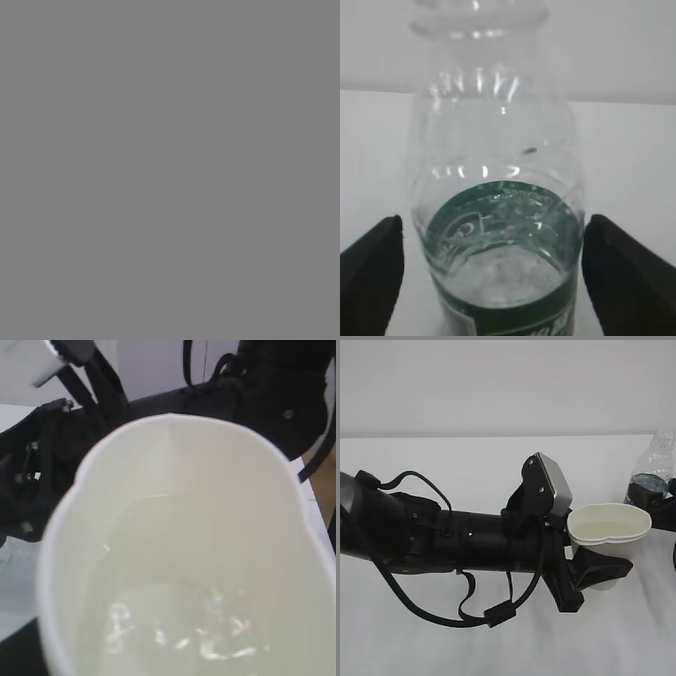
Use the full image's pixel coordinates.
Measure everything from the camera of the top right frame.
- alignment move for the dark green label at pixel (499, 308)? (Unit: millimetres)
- Right by 2 mm, down by 16 mm.
